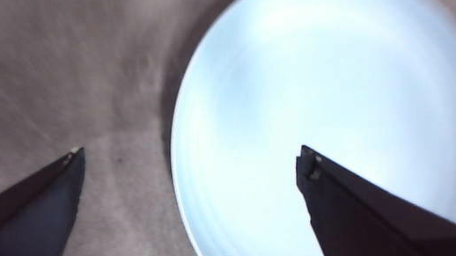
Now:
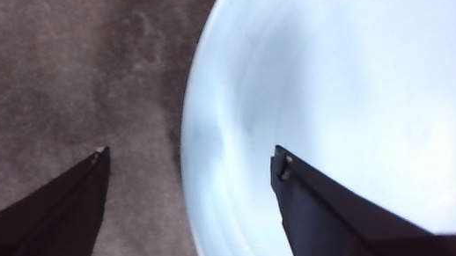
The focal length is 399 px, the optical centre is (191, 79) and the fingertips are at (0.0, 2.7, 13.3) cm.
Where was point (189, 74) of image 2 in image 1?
[178, 93]
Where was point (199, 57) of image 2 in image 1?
[185, 81]
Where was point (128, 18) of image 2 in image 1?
[139, 56]
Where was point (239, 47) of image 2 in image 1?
[212, 76]
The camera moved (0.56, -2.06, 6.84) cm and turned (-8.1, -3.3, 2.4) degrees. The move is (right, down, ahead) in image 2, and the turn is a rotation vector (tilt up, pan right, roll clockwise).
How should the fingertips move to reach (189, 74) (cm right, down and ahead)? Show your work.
Match in image 1: (178, 93)
Lens distortion: small
Without the rotation = (178, 93) rotated by (8.1, 3.3, -2.4) degrees = (200, 36)
Shift in y = 36 - 74 = -38 px
Pixels from centre = 36 - 79 = -43 px
Depth = (focal length * move down - pixels from centre * move ahead) / shift = (399 * (-2.06) - (-43) * 6.84) / (-38) = (-821.94 - (-294.12)) / (-38) = -527.82 / (-38) = 13.9 cm
Right of the camera = (x - centre x) * depth / focal length = (189 - 191) * 13.9 / 399 = -0.1 cm
Down from the camera = (y - centre y) * depth / focal length = (74 - 79) * 13.9 / 399 = -0.2 cm
Offset = (right, down, depth) - fingertips = (-0.1, -0.2, 13.9) - (0.0, 2.7, 13.3) = (-0.1, -2.9, 0.6) cm
Between the fingers? no
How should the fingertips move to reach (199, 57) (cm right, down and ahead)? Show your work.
Match in image 1: (185, 81)
Lens distortion: small
Without the rotation = (185, 81) rotated by (8.1, 3.3, -2.4) degrees = (207, 24)
Shift in y = 24 - 57 = -33 px
Pixels from centre = 24 - 79 = -55 px
Depth = (focal length * move down - pixels from centre * move ahead) / shift = (399 * (-2.06) - (-55) * 6.84) / (-33) = (-821.94 - (-376.2)) / (-33) = -445.74 / (-33) = 13.5 cm
Right of the camera = (x - centre x) * depth / focal length = (199 - 191) * 13.5 / 399 = 0.3 cm
Down from the camera = (y - centre y) * depth / focal length = (57 - 79) * 13.5 / 399 = -0.7 cm
Offset = (right, down, depth) - fingertips = (0.3, -0.7, 13.5) - (0.0, 2.7, 13.3) = (0.3, -3.4, 0.2) cm
Between the fingers? no
